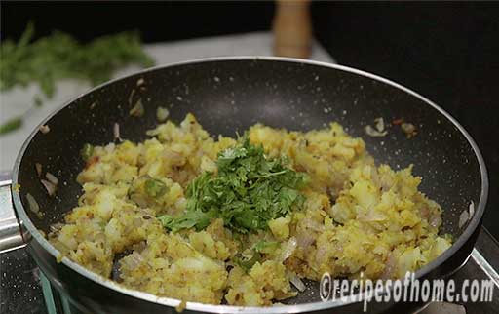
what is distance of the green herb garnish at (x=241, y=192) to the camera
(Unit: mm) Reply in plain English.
The green herb garnish at (x=241, y=192) sits about 522 mm away.
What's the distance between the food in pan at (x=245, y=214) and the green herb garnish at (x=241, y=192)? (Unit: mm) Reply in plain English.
About 13 mm.
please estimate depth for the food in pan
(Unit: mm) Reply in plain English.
I'd estimate 515 mm.
